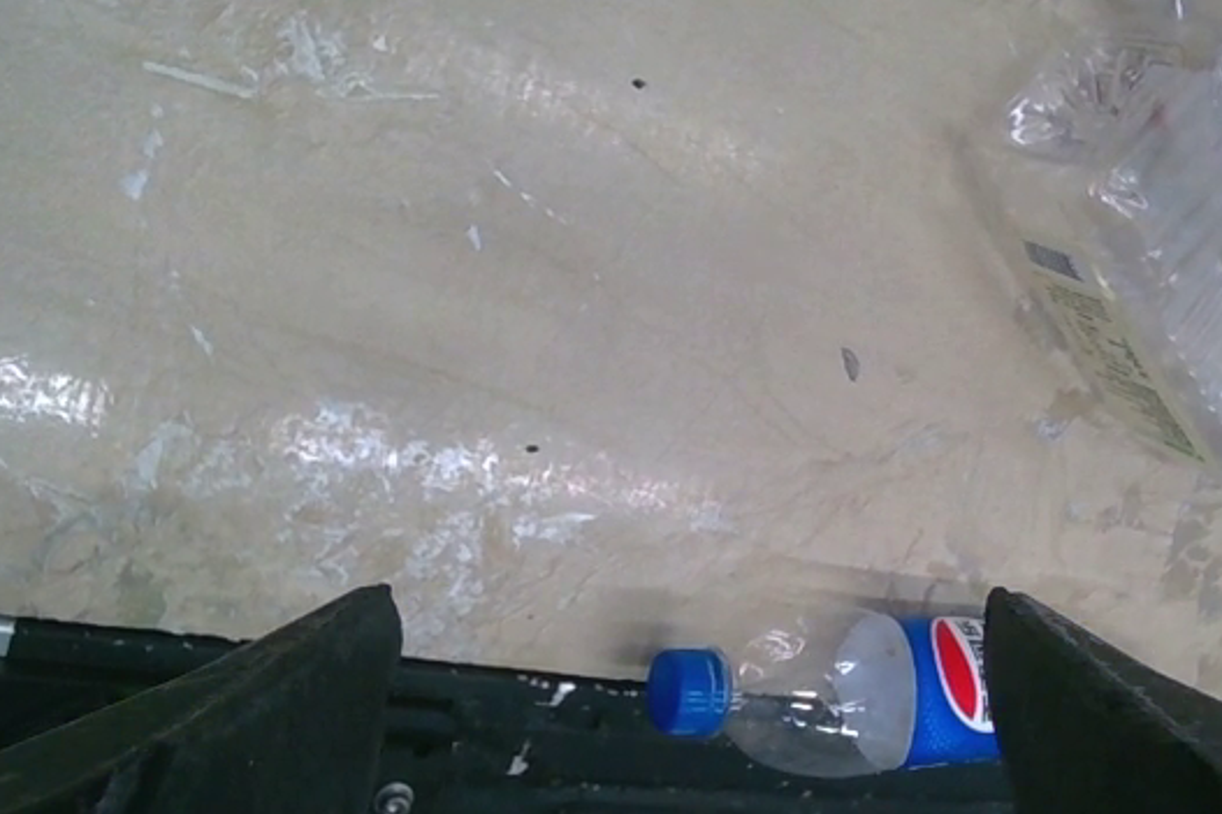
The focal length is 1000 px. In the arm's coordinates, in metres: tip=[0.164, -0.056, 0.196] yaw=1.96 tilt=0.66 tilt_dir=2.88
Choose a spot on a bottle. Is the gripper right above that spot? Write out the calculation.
Bottle: at (847, 699)
Spot straight below the gripper: (454, 336)
Offset right in the picture ≈ 0.119 m
Offset up in the picture ≈ -0.134 m
Picture right, in the arm's axes = (cos(yaw), sin(yaw)) = (cos(1.96), sin(1.96)) = (-0.379, 0.925)
Picture up, in the arm's axes = (-sin(yaw), cos(yaw)) = (-0.925, -0.379)
Move = offset right * picture right + offset up * picture up = 0.119 * (-0.379, 0.925) + (-0.134) * (-0.925, -0.379) = (0.079, 0.161) m
New position = tip + move = (0.164, -0.056) + (0.079, 0.161) = (0.243, 0.105) m
Length of the move = sqrt(0.079^2 + 0.161^2) = 0.179 m
Lined up (within 0.02 m)? 0.179 >= 0.02, so no
